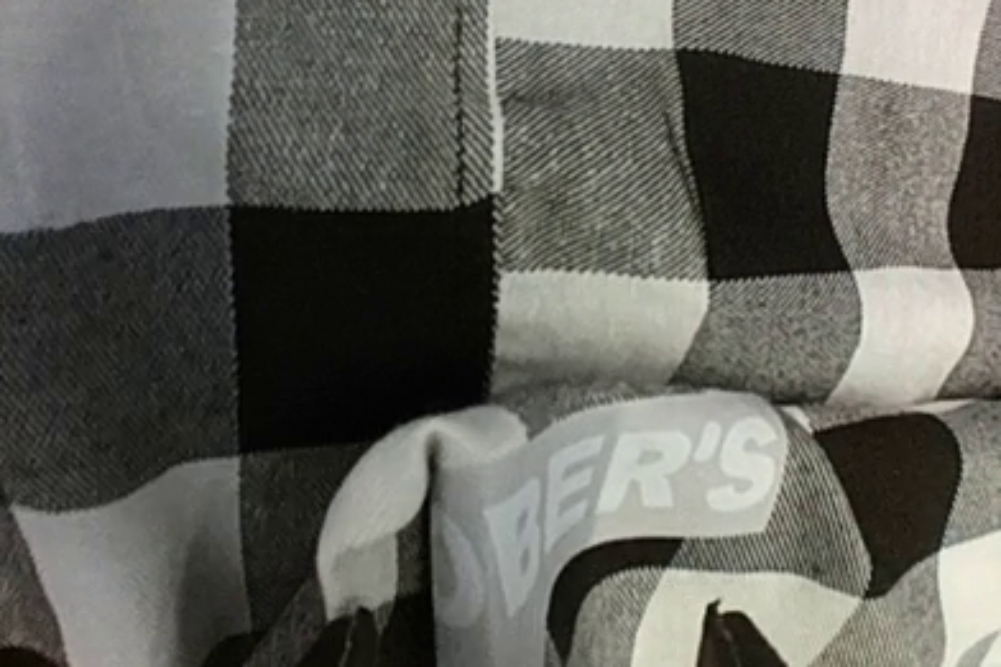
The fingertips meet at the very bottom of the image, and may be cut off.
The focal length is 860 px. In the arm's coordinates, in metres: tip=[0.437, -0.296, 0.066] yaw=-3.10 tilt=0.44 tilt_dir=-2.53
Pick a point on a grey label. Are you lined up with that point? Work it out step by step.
Grey label: at (642, 486)
Where the gripper would land: (491, 578)
Gap right in the picture ≈ 0.027 m
Gap up in the picture ≈ 0.004 m
Picture right, in the arm's axes = (cos(yaw), sin(yaw)) = (cos(-3.10), sin(-3.10)) = (-0.999, -0.042)
Picture up, in the arm's axes = (-sin(yaw), cos(yaw)) = (0.042, -0.999)
Move = gap right · picture right + gap up · picture up = 0.027 · (-0.999, -0.042) + 0.004 · (0.042, -0.999) = (-0.027, -0.005) m
New position = tip + move = (0.437, -0.296) + (-0.027, -0.005) = (0.410, -0.301) m
Distance to move = √((-0.027)² + (-0.005)²) = 0.027 m
Lined up (within 0.02 m)? 0.027 ≥ 0.02, so no
